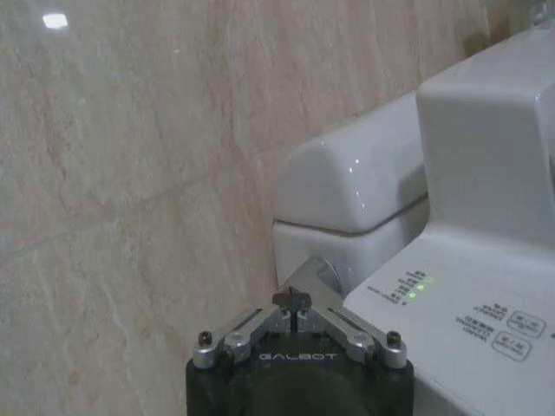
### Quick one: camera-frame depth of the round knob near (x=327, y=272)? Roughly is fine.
About 26 centimetres from the camera.

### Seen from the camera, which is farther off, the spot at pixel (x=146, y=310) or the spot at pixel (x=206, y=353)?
Farther: the spot at pixel (x=146, y=310)

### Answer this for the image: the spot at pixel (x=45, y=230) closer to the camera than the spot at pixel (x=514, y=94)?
no

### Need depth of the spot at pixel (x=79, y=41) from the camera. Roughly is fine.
Depth: 27 centimetres.

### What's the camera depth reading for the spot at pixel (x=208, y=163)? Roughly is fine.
Its depth is about 33 centimetres.

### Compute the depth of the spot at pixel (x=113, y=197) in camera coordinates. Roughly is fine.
I'd say 28 centimetres.

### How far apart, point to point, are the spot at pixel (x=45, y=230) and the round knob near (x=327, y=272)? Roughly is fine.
roughly 26 centimetres

